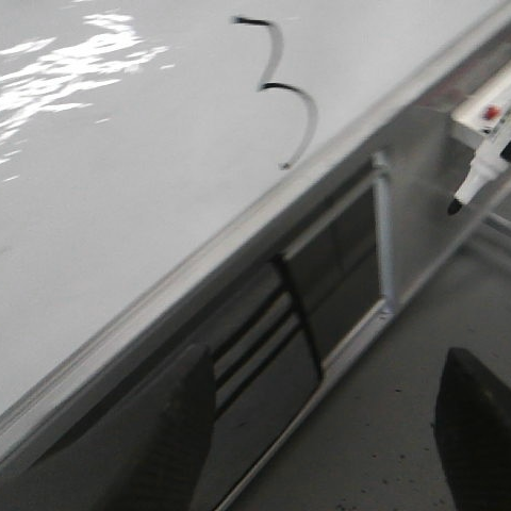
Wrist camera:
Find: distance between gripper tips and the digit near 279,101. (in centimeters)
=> ~26 cm.
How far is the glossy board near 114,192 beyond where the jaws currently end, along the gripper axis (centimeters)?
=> ~19 cm.
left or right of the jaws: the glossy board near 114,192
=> Left.
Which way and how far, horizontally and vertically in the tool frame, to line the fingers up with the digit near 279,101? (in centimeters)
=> Left by 3 cm; up by 3 cm.
